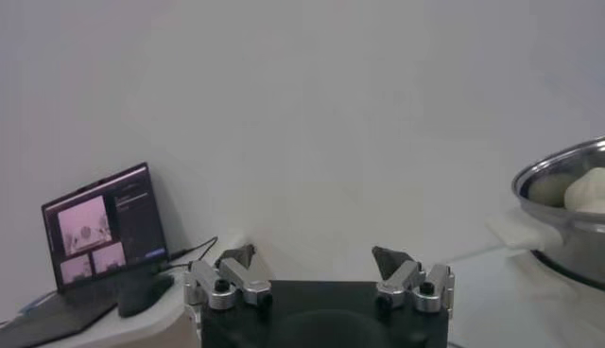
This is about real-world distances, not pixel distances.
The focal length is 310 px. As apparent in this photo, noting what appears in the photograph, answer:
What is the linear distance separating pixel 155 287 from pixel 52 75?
651 millimetres

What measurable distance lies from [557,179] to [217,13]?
2.300ft

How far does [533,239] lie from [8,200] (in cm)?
121.2

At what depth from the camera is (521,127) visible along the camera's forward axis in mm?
615

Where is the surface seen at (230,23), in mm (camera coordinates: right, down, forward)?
(-164, -337, 686)

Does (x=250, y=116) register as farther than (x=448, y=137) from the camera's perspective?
Yes

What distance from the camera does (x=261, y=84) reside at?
697mm

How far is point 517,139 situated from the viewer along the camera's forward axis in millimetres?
619

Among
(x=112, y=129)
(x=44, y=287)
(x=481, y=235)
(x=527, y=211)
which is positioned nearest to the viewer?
(x=527, y=211)

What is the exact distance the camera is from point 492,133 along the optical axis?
62.6 centimetres

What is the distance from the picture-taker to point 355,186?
69.5cm

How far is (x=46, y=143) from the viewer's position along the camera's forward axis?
827 millimetres

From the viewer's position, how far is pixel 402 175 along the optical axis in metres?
0.67

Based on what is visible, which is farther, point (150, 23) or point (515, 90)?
point (150, 23)

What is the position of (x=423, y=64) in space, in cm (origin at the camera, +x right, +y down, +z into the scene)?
(24.2, -22.4, 62.9)

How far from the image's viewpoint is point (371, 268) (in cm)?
71.7

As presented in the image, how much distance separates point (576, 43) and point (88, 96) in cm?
107.6

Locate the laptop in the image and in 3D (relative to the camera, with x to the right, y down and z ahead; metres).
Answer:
[99,227], at (-0.525, 0.134, 0.793)

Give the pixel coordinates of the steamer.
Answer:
[558, 185]
